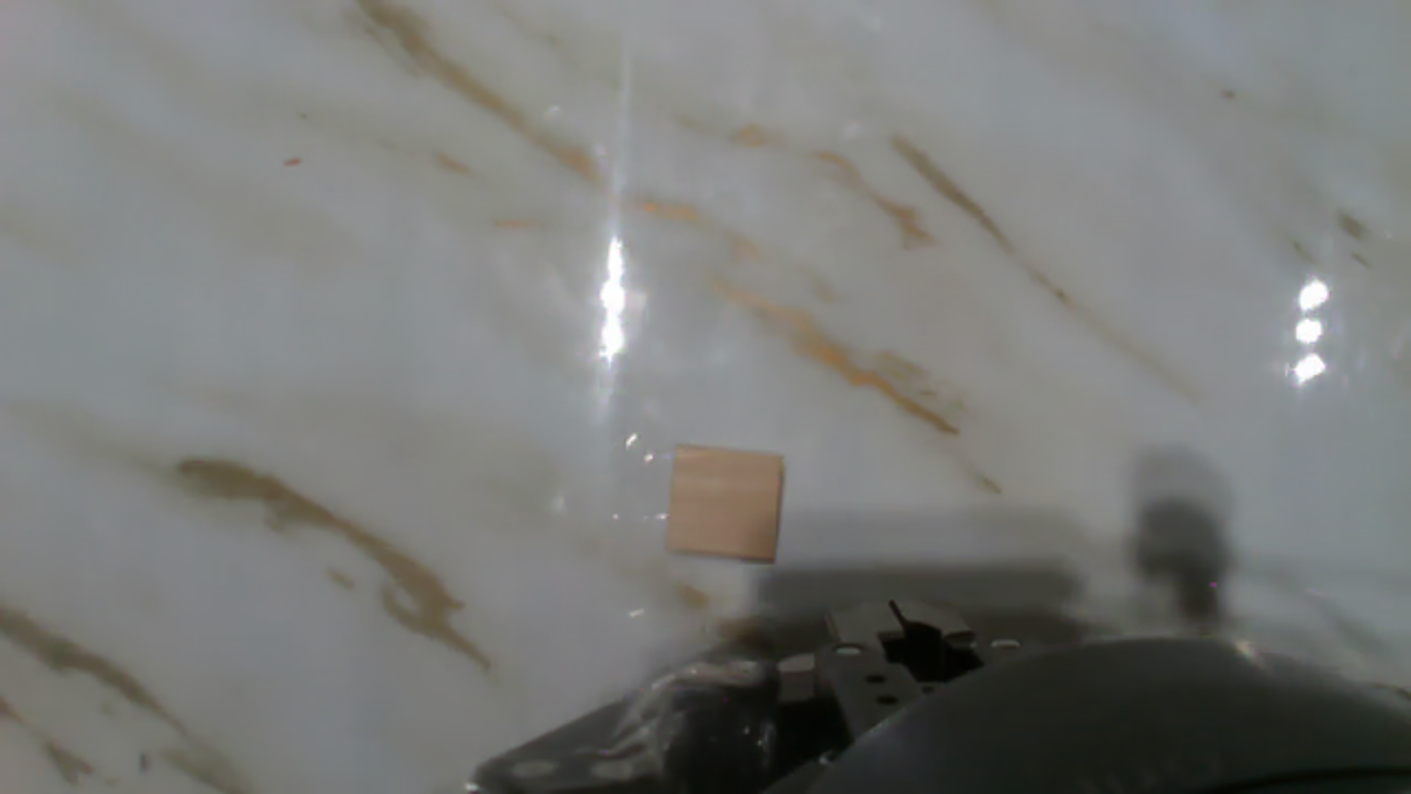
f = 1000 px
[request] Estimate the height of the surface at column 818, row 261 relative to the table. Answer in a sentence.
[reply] It's 0.000 metres up.
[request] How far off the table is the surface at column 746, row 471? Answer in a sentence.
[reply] Its height is 0.029 metres.
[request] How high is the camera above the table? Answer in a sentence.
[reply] The camera is at 0.302 metres.
